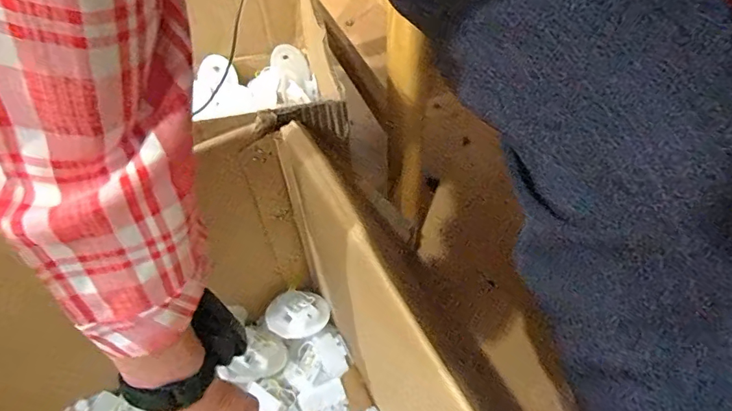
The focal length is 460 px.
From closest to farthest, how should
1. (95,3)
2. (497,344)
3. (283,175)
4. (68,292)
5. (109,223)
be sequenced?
(95,3) → (109,223) → (68,292) → (283,175) → (497,344)

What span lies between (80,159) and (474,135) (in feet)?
1.98

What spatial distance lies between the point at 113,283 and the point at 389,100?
0.38m

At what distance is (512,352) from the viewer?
1.787 ft

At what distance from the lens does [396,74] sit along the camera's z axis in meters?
0.43

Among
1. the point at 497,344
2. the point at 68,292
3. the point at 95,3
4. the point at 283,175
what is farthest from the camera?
the point at 497,344

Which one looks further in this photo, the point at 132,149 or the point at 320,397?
the point at 320,397

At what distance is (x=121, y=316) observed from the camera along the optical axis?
0.26 m

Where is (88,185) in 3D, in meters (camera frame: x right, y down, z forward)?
(-0.125, -0.009, 0.208)

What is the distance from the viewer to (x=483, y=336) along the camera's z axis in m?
0.56

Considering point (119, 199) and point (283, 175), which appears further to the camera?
point (283, 175)

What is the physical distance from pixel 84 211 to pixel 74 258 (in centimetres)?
3.8

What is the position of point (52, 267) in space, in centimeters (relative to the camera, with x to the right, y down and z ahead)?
(-14.9, 3.0, 22.1)

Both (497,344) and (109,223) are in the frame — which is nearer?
(109,223)

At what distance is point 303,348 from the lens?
511 mm

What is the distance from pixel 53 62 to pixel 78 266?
110 mm

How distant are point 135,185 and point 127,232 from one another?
0.096 ft

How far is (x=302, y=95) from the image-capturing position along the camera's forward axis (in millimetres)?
586

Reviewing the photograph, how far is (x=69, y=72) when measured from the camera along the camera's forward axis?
0.524 ft

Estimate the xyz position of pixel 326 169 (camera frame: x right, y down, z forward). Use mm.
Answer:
(-27, -25, 315)

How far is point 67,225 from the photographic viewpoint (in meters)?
0.20

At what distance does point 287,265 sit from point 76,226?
0.30 m

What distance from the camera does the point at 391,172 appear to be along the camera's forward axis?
21.57 inches
